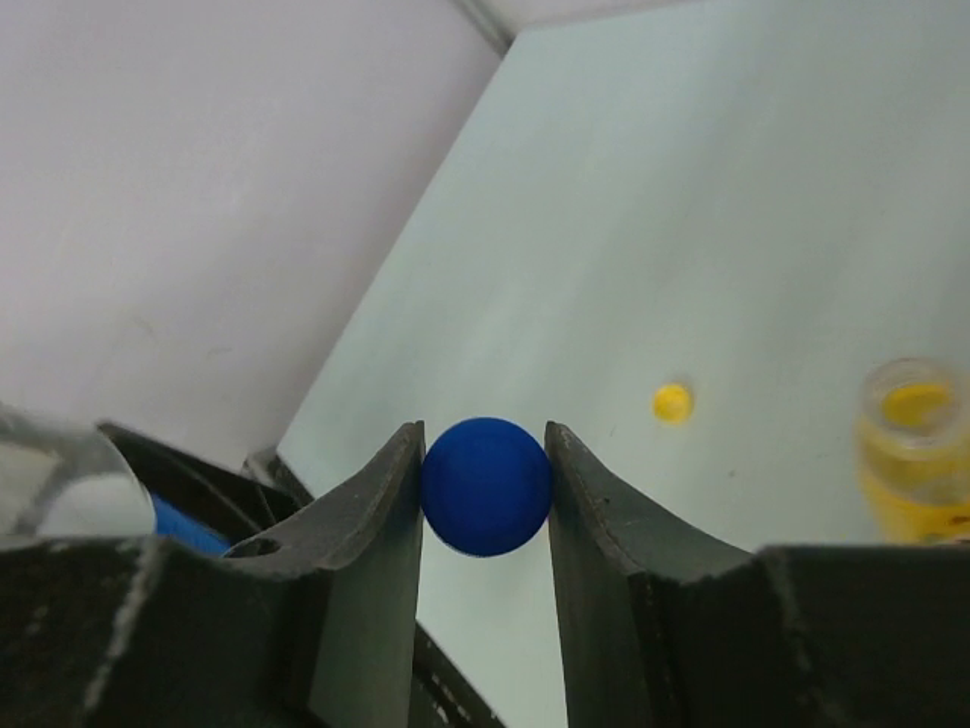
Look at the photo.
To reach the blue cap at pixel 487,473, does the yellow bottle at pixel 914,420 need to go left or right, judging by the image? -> left
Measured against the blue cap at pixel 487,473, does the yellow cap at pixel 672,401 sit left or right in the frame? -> right
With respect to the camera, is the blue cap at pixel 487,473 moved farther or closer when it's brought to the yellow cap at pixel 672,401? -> farther
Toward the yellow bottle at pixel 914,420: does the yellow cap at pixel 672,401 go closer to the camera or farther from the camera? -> closer
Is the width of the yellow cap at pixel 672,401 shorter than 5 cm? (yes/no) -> Yes.
